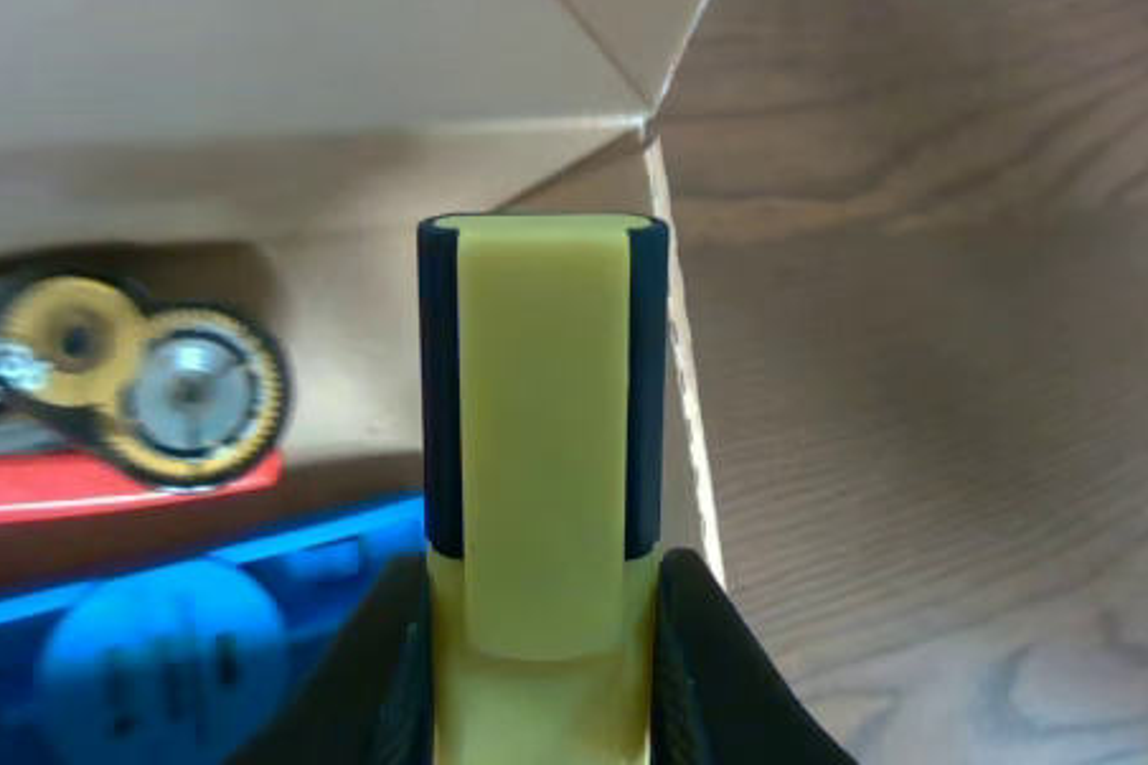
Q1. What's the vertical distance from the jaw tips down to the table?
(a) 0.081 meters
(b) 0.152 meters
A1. b

